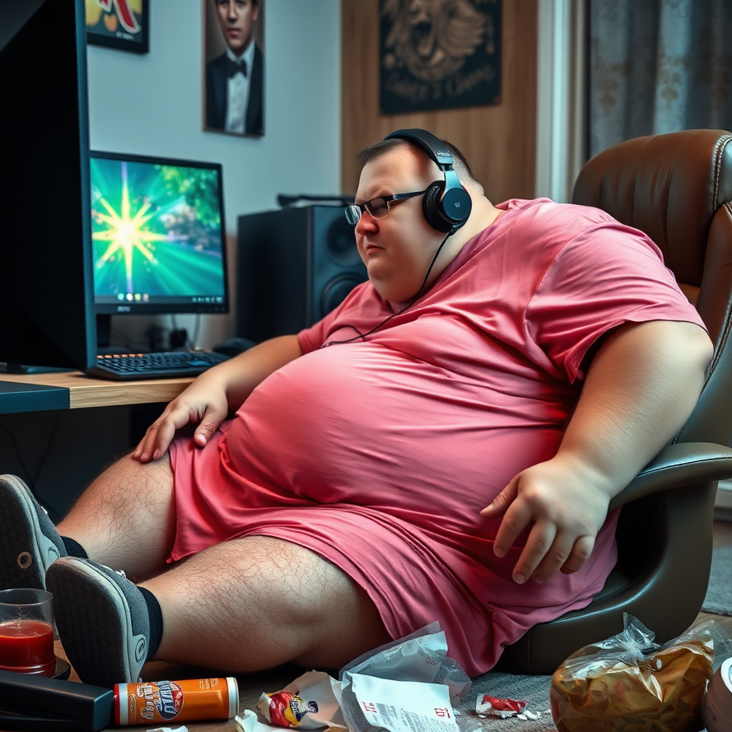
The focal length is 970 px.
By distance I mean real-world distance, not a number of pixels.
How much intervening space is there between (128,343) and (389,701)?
5.03ft

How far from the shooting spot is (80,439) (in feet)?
7.87

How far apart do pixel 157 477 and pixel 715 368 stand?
90 centimetres

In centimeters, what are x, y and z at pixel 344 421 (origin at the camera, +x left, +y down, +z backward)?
(3, 8, -140)

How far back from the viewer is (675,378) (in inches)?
51.8

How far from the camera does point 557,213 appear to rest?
1543 mm

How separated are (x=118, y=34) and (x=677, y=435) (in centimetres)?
175

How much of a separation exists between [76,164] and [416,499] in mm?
648

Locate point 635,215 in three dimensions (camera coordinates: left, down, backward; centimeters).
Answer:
(-48, -27, -172)

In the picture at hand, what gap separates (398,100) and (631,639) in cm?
213

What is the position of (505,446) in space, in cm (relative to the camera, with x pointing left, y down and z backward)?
(-20, 12, -140)

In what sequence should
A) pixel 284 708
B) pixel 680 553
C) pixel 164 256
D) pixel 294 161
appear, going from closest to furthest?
pixel 284 708
pixel 680 553
pixel 164 256
pixel 294 161

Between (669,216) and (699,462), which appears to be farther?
(669,216)

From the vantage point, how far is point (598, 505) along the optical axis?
126cm

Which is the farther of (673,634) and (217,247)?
(217,247)

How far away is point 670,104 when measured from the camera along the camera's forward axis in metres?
2.59

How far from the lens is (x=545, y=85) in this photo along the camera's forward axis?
8.94ft

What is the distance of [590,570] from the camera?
1.43 meters

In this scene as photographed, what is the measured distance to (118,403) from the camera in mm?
1659

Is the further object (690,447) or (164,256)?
(164,256)

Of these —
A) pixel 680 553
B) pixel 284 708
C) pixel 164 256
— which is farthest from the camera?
pixel 164 256

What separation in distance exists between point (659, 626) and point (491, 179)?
1696mm

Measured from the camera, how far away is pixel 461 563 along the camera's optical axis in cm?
135
